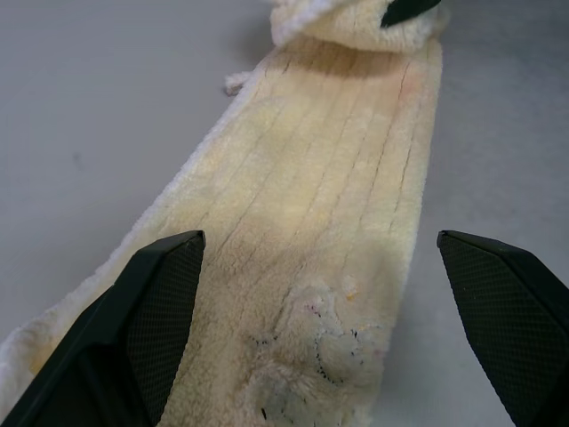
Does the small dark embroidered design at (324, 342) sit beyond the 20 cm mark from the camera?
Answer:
nope
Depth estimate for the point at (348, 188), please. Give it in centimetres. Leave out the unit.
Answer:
15.5
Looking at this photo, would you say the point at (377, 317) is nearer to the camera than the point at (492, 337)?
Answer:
nope
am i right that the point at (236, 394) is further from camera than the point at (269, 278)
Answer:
nope
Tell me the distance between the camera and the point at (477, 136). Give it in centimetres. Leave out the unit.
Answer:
19.7
